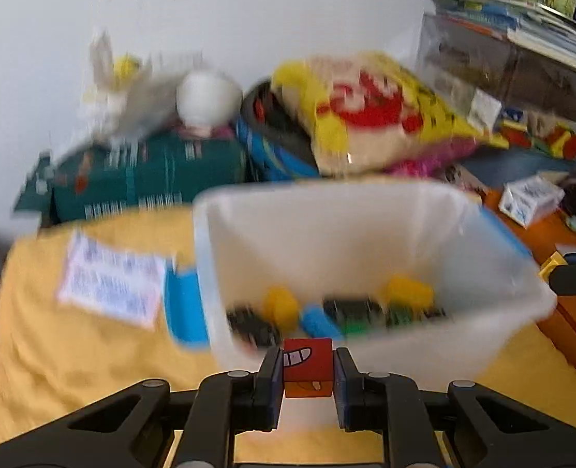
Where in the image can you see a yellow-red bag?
(375, 120)

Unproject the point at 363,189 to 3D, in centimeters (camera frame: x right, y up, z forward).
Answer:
(7.0, 4.2, 35.6)

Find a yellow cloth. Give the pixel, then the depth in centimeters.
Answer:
(65, 358), 30.3 centimeters

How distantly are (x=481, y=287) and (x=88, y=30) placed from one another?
0.631 metres

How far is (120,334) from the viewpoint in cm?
33.4

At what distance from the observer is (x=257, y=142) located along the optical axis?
1.692ft

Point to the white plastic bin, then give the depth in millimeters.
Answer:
[505, 317], 231 millimeters

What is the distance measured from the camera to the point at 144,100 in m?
0.465

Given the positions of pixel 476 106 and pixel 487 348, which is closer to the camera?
pixel 487 348

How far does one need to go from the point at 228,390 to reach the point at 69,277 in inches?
13.44

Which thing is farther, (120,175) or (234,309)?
(120,175)

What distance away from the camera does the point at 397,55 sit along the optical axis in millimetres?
646

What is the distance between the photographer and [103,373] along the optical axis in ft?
0.981

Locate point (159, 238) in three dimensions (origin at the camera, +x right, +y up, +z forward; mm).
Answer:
(-146, -3, 421)

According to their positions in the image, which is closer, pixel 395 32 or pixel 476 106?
pixel 476 106

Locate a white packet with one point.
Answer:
(112, 288)

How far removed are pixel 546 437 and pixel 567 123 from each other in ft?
2.141

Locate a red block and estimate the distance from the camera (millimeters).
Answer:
(308, 367), 136 millimeters

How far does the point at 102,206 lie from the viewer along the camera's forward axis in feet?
1.489

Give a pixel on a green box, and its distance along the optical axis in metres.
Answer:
(143, 177), 0.455 metres

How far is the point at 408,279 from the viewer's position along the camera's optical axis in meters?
0.426

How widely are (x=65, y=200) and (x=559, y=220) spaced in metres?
0.667

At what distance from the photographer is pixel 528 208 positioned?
40.9 cm
